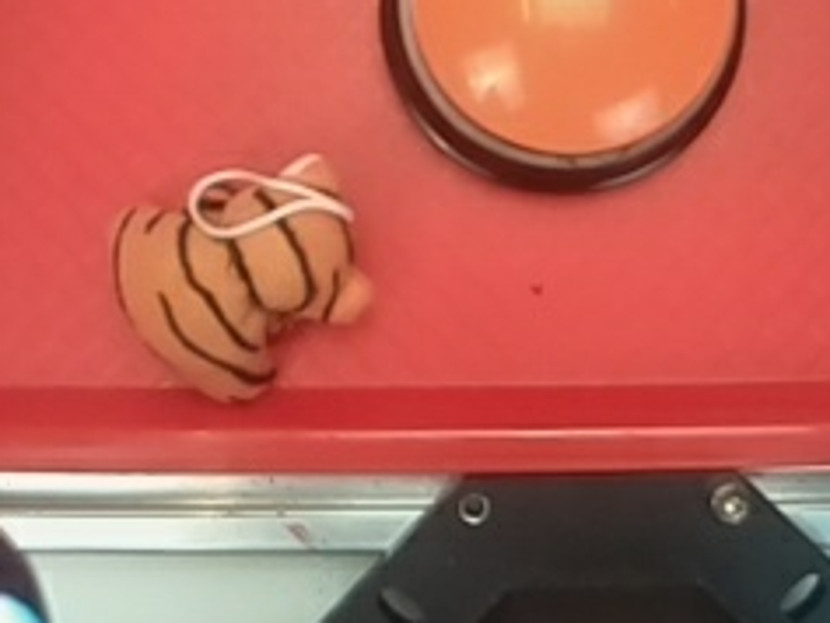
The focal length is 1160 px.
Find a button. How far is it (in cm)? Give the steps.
Pixel: (565, 1)
Edges: (390, 8), (744, 8)
Span in pixels = 744 - 390 = 354 px
True span: about 8.0 cm
Distance = focal length * true span / span in pixels = 1160 * 8.0 / 354 = 26.2 cm
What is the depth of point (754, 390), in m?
0.284
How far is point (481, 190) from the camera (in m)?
0.288
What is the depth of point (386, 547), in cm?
28.3
